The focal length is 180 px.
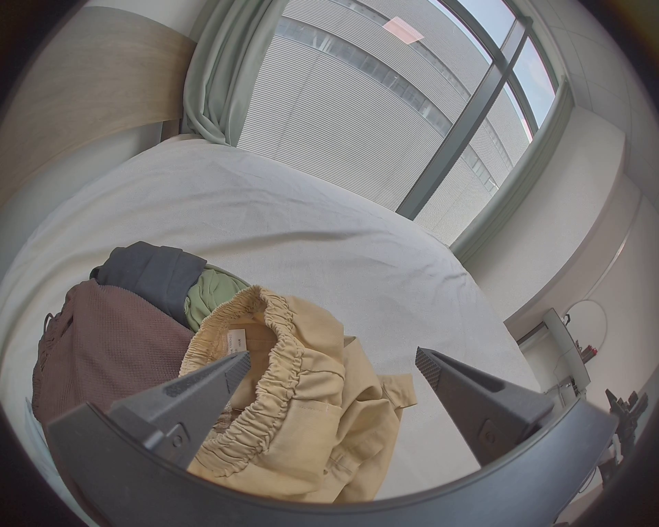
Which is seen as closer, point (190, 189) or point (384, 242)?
point (190, 189)

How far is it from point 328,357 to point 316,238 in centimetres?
34.7

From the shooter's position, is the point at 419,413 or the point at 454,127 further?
the point at 454,127

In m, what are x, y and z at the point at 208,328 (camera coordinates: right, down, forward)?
(-0.119, 0.064, 0.149)

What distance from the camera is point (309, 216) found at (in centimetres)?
53.2

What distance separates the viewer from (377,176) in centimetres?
116.5

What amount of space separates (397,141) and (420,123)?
21.7cm

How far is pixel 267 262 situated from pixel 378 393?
272 mm

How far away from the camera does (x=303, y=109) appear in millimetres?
781

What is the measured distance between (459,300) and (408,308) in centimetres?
39.6

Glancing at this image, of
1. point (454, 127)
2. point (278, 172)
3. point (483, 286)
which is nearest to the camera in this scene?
point (278, 172)

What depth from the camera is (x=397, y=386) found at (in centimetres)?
19.5

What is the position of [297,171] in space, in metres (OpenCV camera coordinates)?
(-0.168, -0.495, 0.881)

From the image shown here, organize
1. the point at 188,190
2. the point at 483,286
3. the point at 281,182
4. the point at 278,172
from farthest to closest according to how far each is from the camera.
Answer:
the point at 483,286 > the point at 278,172 > the point at 281,182 > the point at 188,190

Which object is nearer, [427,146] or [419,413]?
[419,413]

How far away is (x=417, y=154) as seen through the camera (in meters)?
1.083

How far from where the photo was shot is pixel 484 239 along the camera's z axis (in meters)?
1.470

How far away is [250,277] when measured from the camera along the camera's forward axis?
0.280 m

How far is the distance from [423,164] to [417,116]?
0.361 metres

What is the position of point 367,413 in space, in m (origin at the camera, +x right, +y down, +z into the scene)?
(0.037, 0.145, 0.139)

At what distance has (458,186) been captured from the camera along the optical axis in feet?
3.944

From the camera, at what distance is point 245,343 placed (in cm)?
18.4

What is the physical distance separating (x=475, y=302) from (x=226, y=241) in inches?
41.77
